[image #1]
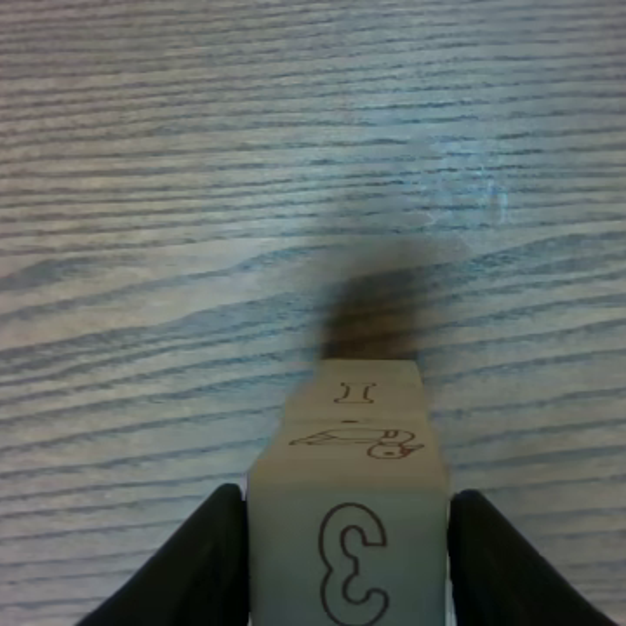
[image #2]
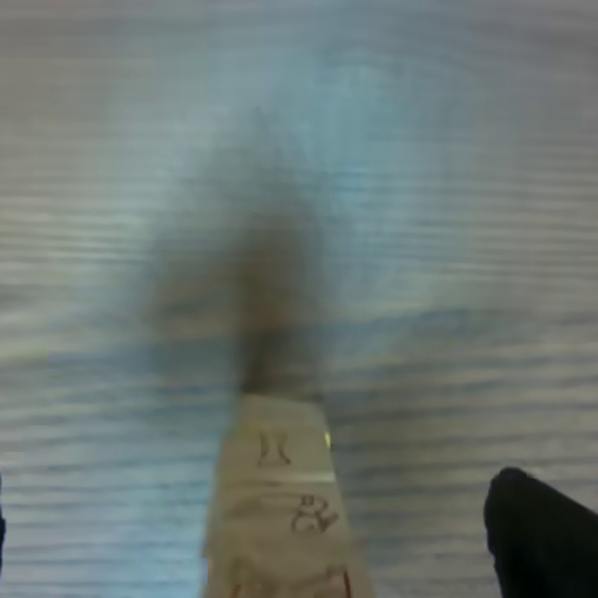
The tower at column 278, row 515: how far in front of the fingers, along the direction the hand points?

Measured along the approach axis, the fingertips are short of the tower at column 278, row 515 by 1.4cm.

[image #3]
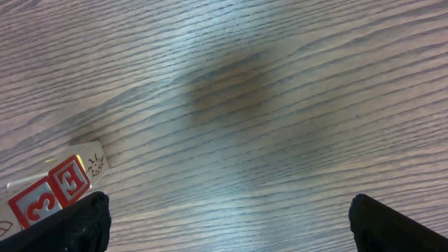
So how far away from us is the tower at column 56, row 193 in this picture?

Measured from the camera, the tower at column 56, row 193 is 15.8cm away.

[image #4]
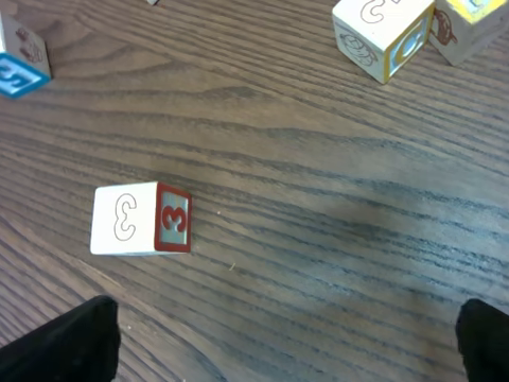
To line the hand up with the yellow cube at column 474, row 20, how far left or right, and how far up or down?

Pointing the fingers straight at the yellow cube at column 474, row 20 calls for a shift of 6.8cm right and 7.6cm up.

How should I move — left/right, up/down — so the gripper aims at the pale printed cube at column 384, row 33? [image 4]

Before approaching the pale printed cube at column 384, row 33, the arm must first move 3.5cm right and 7.1cm up.

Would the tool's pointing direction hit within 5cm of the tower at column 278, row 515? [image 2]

yes

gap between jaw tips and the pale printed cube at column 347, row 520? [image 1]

Distance from the claw tips to the pale printed cube at column 347, row 520 is estimated at 1.1cm.

